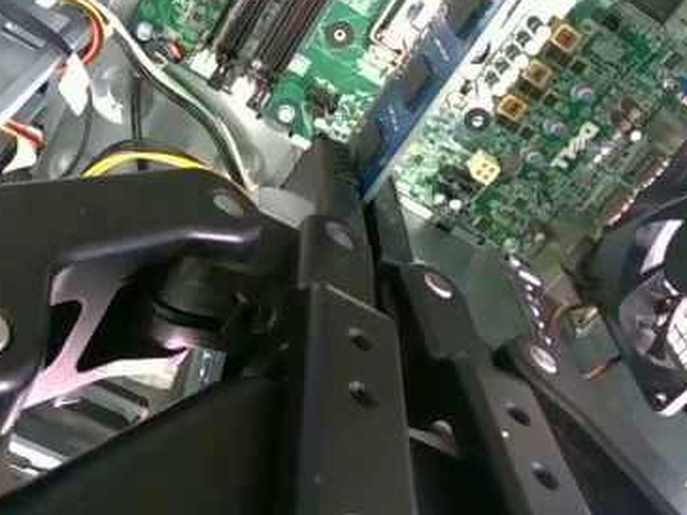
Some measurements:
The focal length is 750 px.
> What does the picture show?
It shows a black robotic gripper reaching into an open computer case with its electronics exposed.
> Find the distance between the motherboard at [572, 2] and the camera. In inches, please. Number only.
12.6
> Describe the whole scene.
A black mechanical gripper fills the foreground, over the inside of an open desktop computer. Behind it are a green Dell circuit board, an upright blue board and a fan on the right. Several coloured cables run across the metal case at the upper left.
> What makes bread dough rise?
Gas produced by yeast
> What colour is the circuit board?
The circuit board is green.
